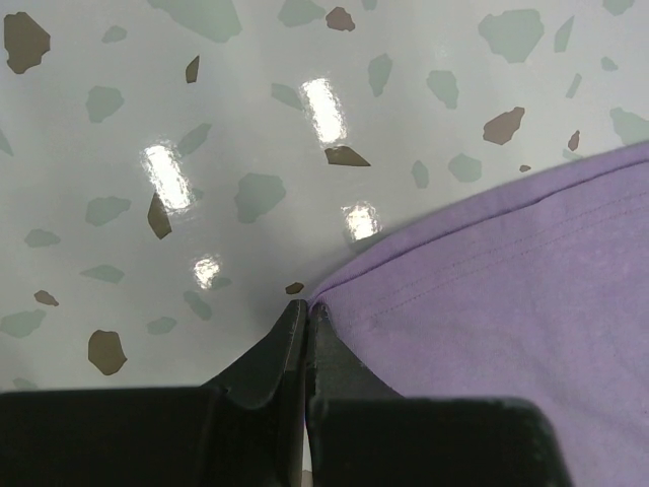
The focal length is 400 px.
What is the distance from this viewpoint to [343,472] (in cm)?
3.0

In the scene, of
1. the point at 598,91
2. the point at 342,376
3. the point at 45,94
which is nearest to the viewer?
the point at 342,376

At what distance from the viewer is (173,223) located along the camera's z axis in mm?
153

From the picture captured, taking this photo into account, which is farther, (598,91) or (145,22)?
(598,91)

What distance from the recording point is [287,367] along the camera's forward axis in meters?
0.086

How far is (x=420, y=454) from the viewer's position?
31 mm

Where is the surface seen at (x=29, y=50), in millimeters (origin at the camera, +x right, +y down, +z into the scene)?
(-105, -69, 137)

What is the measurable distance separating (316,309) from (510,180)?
0.102 m

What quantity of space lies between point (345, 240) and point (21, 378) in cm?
13.9

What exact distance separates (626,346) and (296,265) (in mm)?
163

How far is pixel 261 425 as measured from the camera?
46mm

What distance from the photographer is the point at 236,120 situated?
0.492 feet

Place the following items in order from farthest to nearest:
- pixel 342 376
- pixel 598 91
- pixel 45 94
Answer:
pixel 598 91
pixel 45 94
pixel 342 376

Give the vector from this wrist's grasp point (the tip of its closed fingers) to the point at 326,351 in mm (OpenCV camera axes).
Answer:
(7, 1, -52)

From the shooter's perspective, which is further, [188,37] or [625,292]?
[625,292]

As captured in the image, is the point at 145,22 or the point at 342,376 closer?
the point at 342,376

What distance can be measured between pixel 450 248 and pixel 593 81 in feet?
0.310

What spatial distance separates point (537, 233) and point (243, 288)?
129 mm

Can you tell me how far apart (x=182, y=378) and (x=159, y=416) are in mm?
144

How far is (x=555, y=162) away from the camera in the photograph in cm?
17.1

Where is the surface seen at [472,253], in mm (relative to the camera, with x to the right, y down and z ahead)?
(61, 3, 170)

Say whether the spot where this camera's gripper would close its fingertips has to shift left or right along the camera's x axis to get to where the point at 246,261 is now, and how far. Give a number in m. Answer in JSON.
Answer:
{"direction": "left", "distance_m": 0.026}

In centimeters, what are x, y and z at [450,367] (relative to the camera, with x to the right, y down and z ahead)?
(5.4, 5.4, 17.7)

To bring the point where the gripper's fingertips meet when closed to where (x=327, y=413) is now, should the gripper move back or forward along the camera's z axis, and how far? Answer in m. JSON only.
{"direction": "back", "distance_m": 0.115}

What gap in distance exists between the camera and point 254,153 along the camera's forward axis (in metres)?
0.153

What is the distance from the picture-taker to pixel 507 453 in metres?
0.031

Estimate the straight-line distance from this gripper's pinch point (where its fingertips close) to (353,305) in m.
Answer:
0.025
